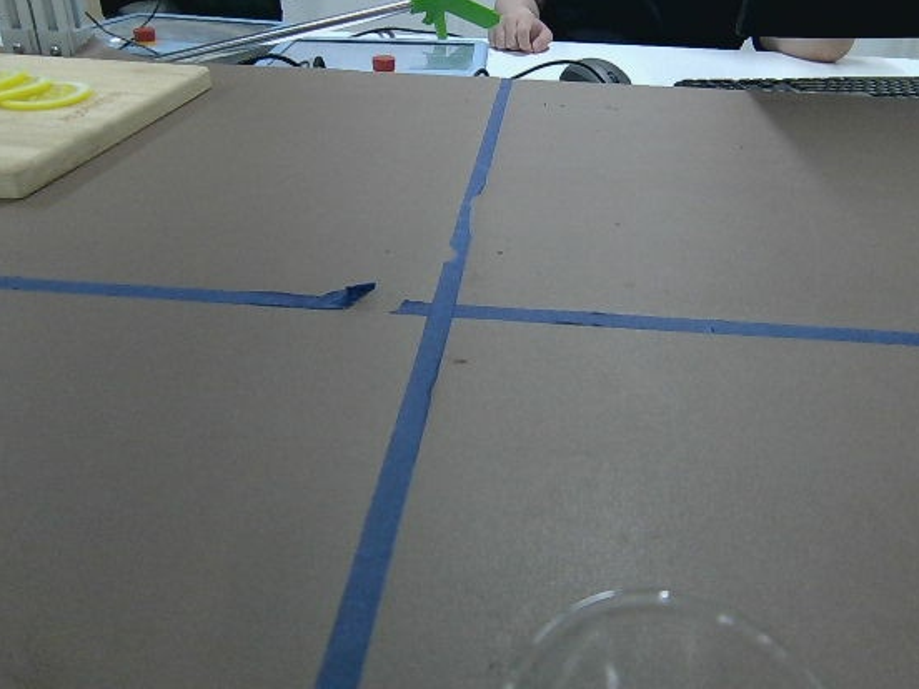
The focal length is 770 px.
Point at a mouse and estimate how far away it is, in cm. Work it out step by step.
Pixel: (593, 69)
Endpoints: (565, 68), (622, 71)
Span in the image = √((622 − 565)² + (71 − 68)²) = 57 px
True span ≈ 7.6 cm
Distance = focal length × true span / span in the image = 770 × 7.6 / 57 = 102.7 cm
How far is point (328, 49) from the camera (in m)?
1.07
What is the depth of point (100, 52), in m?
0.66
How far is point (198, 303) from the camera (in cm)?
32.8
